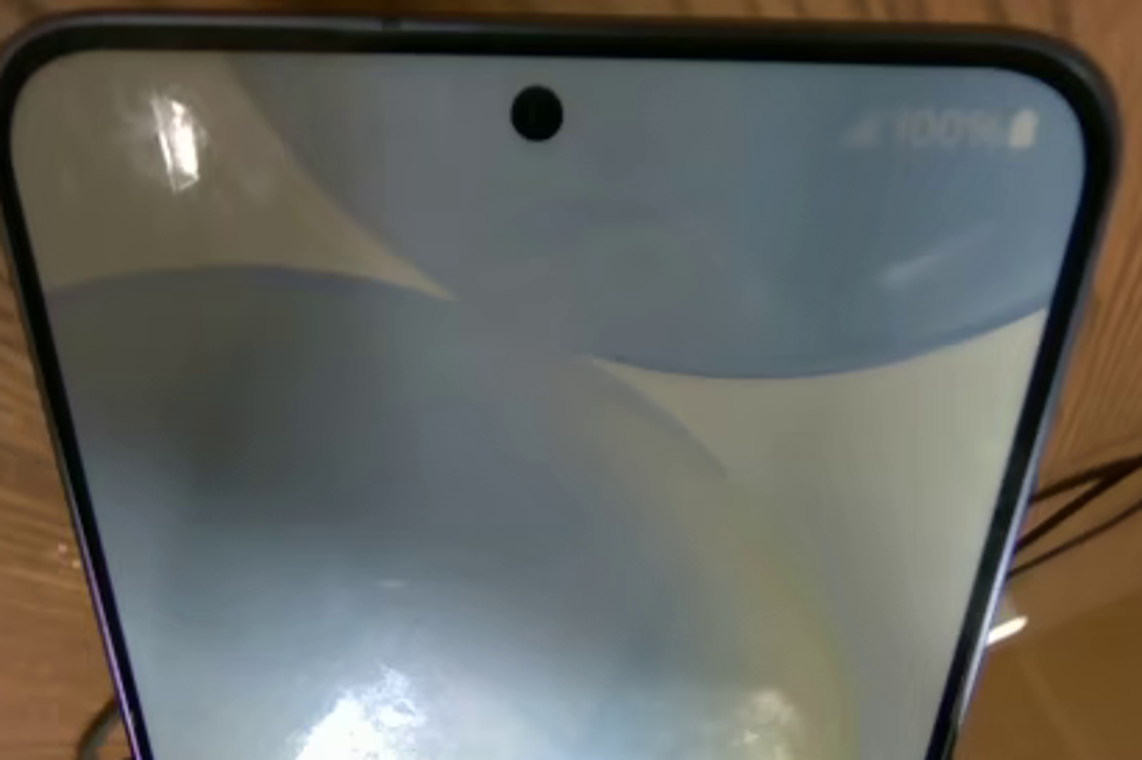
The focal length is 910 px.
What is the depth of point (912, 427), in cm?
6.9
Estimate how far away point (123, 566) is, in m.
0.074
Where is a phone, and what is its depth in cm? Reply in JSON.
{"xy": [552, 321], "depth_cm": 6.5}
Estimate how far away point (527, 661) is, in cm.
7.9
